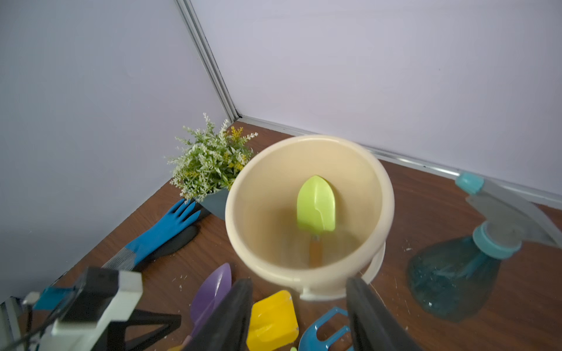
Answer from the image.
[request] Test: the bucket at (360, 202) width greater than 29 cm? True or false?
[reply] false
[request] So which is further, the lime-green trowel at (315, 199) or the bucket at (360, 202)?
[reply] the lime-green trowel
